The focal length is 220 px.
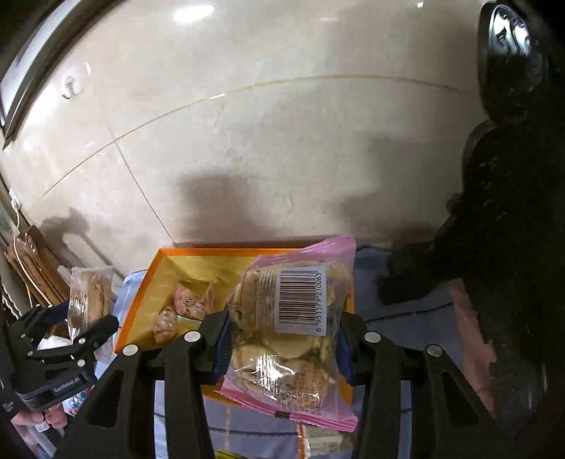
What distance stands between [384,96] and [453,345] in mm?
372

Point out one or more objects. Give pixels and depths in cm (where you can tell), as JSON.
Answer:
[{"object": "walnut cake packet", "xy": [88, 296]}, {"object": "orange box", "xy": [141, 303], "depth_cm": 29.8}, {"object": "white barcode label", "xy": [292, 324], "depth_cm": 9.2}]

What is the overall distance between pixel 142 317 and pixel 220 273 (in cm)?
16.4

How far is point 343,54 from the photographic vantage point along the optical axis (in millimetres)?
176

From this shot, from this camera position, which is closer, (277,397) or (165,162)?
(277,397)

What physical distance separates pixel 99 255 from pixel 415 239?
2.624ft

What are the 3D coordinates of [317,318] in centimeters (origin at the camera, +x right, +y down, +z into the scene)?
(1.4, 3.5, 9.1)

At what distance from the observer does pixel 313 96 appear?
218 millimetres

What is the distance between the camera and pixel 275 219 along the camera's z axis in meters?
0.36

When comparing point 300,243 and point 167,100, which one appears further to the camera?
point 300,243

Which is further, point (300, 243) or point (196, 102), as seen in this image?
point (300, 243)

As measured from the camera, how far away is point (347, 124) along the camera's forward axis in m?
0.24

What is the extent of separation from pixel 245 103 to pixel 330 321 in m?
0.25

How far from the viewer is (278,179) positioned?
30.5 centimetres

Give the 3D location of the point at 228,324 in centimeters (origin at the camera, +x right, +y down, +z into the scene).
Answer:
(-2.6, 3.9, 9.1)

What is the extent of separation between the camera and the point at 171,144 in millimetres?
259

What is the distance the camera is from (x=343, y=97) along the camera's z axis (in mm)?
217

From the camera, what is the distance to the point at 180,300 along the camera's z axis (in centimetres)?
35.5
